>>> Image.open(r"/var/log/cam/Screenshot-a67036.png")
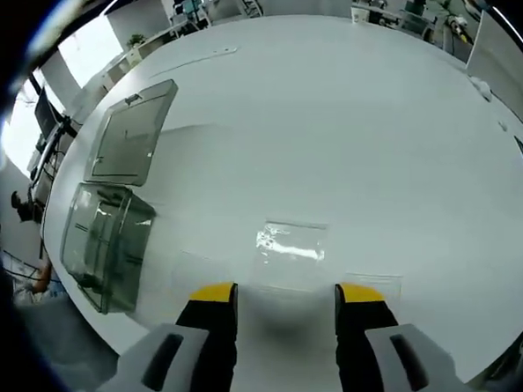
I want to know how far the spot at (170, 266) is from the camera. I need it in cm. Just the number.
14.3
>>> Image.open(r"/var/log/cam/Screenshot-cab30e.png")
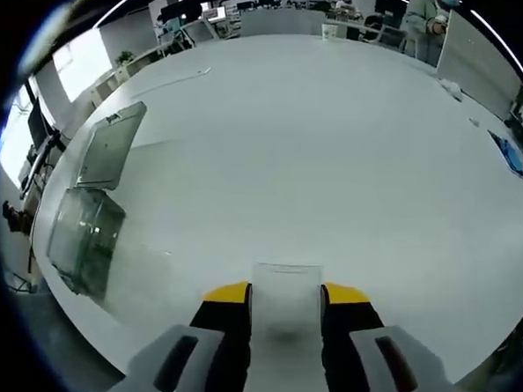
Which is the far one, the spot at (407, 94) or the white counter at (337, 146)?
spot at (407, 94)
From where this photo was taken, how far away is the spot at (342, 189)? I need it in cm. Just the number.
16.0
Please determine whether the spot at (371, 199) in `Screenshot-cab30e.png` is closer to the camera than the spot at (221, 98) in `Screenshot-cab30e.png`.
yes
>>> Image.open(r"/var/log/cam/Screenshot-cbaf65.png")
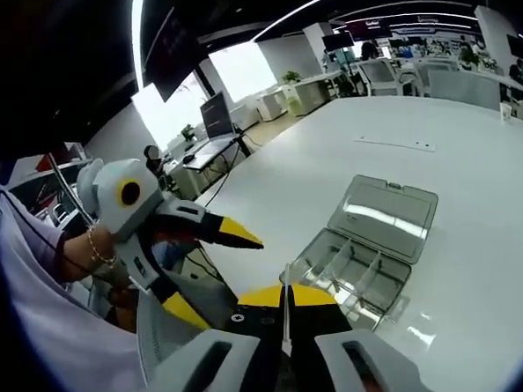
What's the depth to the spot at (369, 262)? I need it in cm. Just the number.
24.1
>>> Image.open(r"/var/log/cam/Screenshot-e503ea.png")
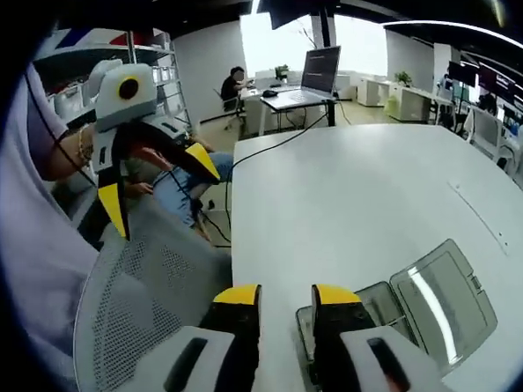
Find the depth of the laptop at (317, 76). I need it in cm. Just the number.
72.4
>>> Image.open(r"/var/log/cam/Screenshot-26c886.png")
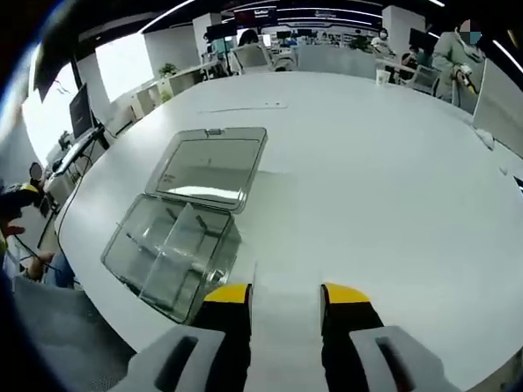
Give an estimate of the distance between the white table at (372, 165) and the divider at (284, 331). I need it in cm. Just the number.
27.1
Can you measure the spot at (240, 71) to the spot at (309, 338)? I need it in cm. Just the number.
248.7
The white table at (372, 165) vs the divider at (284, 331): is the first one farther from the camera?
yes
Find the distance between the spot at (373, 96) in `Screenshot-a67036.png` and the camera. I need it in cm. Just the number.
19.4
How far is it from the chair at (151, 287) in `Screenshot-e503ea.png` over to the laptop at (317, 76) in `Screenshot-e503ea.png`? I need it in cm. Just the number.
95.9
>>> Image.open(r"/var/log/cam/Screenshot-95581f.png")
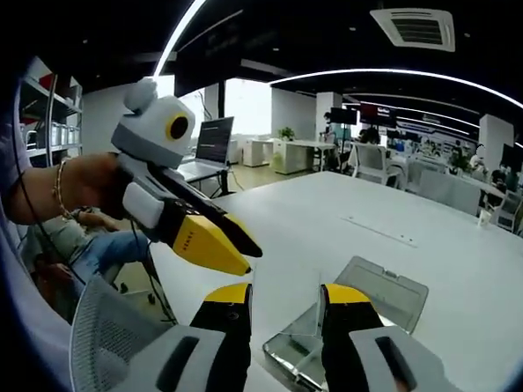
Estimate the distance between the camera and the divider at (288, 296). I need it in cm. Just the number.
31.2
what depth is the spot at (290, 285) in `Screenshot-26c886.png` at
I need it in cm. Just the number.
16.5
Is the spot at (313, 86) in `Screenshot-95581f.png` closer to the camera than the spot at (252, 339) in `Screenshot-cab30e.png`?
no
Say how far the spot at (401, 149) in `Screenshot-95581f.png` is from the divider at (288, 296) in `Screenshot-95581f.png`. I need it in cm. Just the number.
637.1
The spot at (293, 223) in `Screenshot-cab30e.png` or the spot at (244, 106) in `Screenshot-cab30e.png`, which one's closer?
spot at (293, 223) in `Screenshot-cab30e.png`
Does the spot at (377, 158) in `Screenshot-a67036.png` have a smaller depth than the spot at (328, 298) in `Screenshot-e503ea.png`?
no
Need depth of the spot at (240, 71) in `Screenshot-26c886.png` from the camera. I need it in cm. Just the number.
193.3
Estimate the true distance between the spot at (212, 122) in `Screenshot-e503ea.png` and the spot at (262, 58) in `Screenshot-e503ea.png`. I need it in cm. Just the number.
198.3
